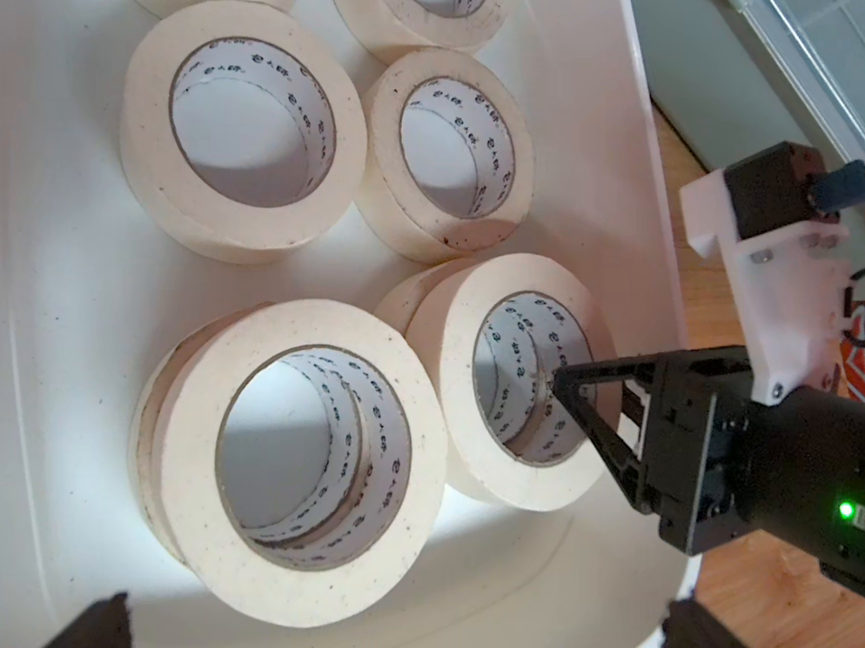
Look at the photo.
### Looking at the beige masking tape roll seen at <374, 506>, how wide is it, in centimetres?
11.6cm.

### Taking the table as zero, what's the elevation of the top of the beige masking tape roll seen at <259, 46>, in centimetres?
3.9cm.

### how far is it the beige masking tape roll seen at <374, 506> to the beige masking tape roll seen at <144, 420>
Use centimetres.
9.8cm.

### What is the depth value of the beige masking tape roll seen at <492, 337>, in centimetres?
32.9cm.

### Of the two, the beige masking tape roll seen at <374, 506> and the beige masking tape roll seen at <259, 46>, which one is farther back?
The beige masking tape roll seen at <259, 46>.

